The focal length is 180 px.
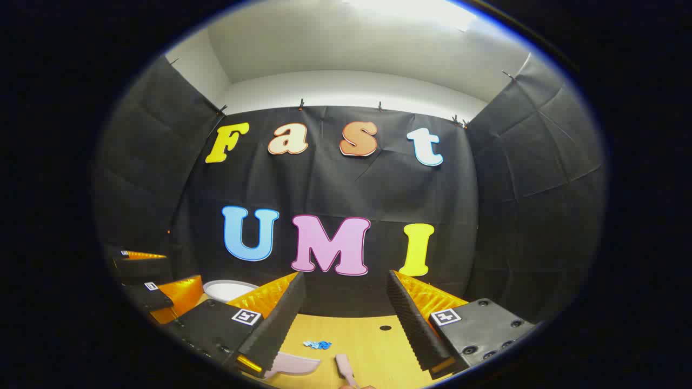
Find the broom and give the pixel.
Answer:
(344, 367)

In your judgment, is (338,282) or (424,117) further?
(424,117)

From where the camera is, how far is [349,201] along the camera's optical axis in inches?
28.51

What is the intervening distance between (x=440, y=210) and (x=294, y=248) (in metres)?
0.68

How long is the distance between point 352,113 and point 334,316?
1.21 metres

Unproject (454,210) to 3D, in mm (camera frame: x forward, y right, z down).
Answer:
(724, 521, 65)

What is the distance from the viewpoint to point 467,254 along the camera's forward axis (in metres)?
0.66

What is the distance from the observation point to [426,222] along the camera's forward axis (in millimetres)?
710

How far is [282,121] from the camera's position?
0.87 metres

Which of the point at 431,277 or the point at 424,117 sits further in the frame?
the point at 424,117

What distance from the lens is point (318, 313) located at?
23.85 inches

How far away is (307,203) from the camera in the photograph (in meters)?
0.72

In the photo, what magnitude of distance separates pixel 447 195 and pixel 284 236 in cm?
78.6

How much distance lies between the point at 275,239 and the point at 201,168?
70.3 cm

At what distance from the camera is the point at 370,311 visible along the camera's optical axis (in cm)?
61.2

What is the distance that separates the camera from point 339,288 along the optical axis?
2.085 ft

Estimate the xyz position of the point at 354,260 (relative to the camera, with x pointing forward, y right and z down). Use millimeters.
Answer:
(661, 32, 286)
